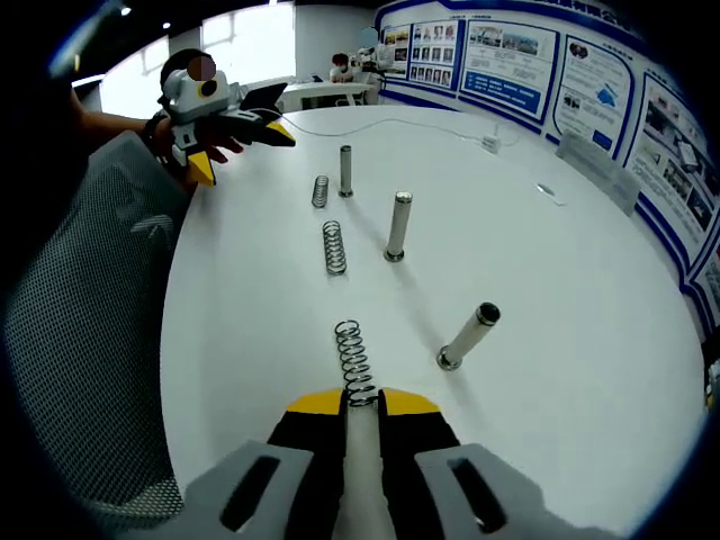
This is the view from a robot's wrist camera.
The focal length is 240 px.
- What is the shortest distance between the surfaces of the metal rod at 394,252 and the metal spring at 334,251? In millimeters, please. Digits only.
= 33
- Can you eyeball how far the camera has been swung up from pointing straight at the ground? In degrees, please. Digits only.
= 42
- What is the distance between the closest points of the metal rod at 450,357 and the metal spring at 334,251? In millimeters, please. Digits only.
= 91
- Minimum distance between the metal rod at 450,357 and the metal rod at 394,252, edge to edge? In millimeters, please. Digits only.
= 80
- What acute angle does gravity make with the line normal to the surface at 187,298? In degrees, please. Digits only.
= 0
